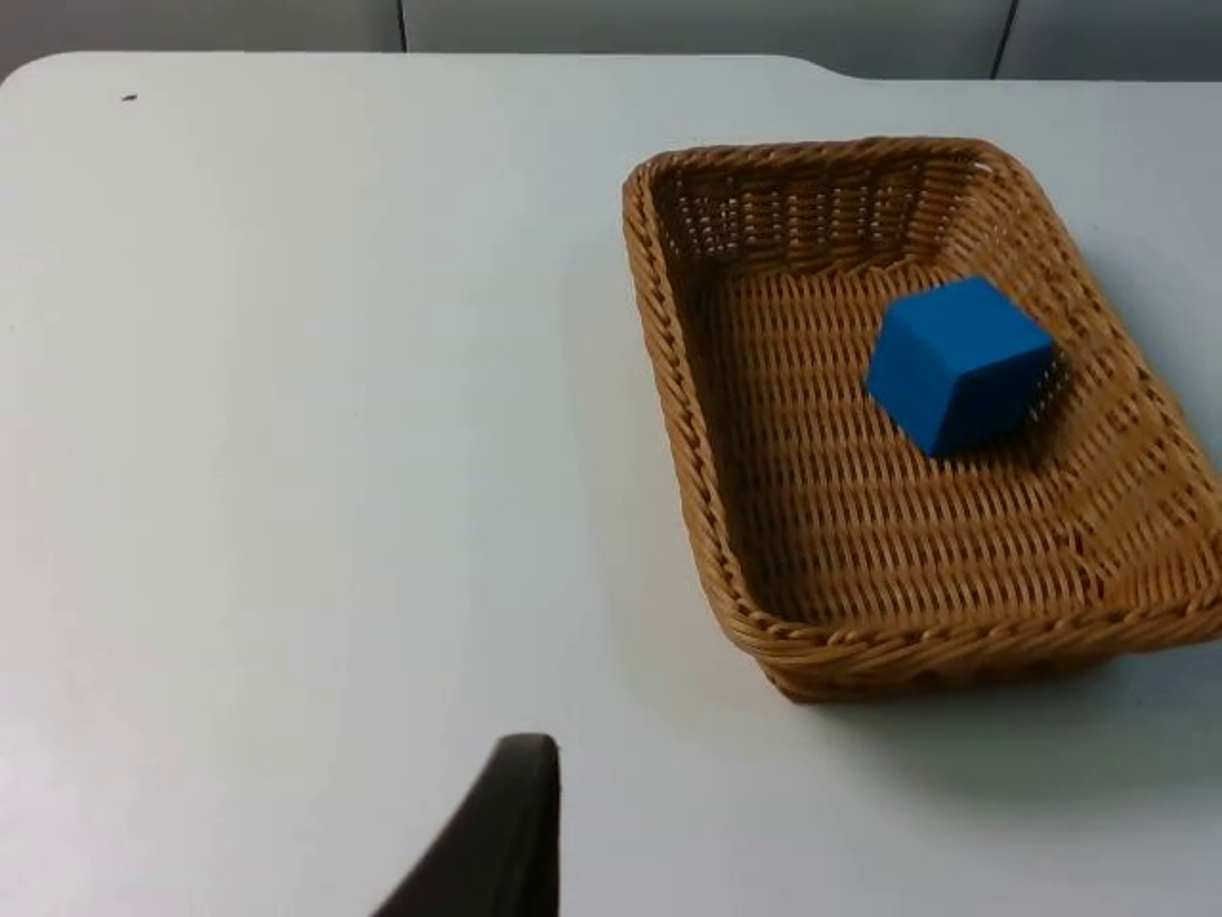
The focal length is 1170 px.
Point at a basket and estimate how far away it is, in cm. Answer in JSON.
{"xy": [669, 383], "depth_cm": 47.5}
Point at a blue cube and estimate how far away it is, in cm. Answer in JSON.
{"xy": [959, 363], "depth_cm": 48.5}
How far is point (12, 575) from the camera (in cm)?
47.8
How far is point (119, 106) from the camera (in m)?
0.704
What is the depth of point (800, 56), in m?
0.816
